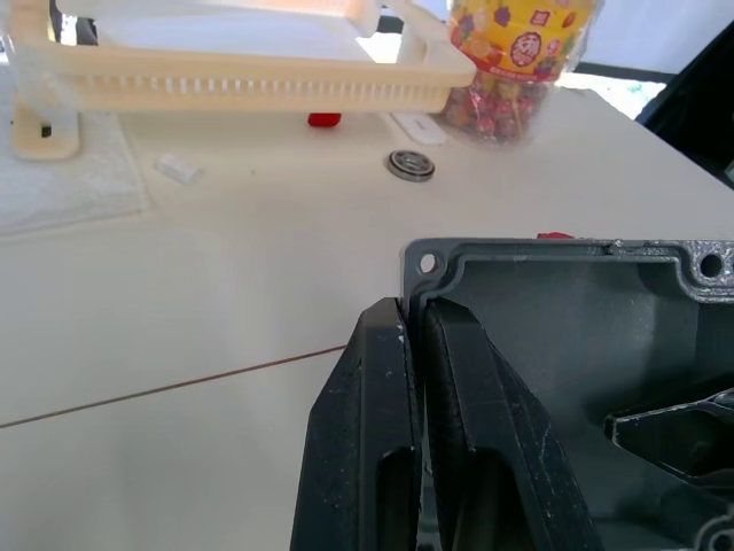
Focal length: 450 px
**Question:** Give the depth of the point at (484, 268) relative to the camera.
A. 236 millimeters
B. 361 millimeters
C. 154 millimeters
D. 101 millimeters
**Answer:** D

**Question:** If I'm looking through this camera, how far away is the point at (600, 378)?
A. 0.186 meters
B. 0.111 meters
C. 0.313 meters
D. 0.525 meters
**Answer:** B

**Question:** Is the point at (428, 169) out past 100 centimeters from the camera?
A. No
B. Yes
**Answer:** A

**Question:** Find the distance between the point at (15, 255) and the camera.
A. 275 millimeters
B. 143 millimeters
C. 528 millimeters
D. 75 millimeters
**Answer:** A

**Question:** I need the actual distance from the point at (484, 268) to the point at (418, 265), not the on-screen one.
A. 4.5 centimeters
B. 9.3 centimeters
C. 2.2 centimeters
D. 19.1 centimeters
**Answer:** C

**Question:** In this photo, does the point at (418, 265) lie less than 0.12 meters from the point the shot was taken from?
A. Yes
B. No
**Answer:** A

